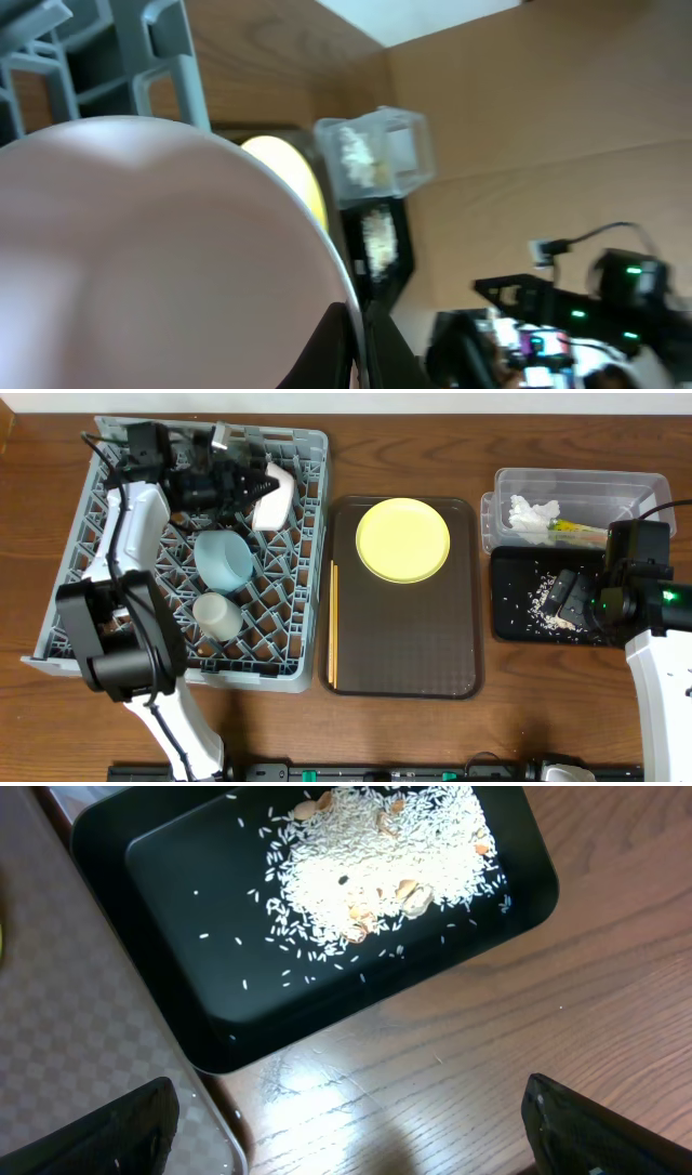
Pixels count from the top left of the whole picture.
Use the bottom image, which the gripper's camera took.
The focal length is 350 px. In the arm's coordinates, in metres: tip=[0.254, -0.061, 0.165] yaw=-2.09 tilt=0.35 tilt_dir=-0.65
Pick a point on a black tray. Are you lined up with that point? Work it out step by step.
Black tray: pixel (195, 981)
Going straight down, the gripper lands at: (333, 1007)
Offset right in the image: about -0.105 m
Offset up in the image: about 0.020 m
Image right, in the arm's axes = (cos(yaw), sin(yaw)) = (cos(-2.09), sin(-2.09)) = (-0.496, -0.868)
Image up, in the arm's axes = (-sin(yaw), cos(yaw)) = (0.868, -0.496)
Move = offset right * image right + offset up * image up = -0.105 * (-0.496, -0.868) + 0.020 * (0.868, -0.496) = (0.069, 0.081) m
Goal = tip + move = (0.254, -0.061) + (0.069, 0.081) = (0.323, 0.020) m
Length of the move = sqrt(0.069^2 + 0.081^2) = 0.106 m
Lined up (within 0.02 m)? 0.106 >= 0.02, so no
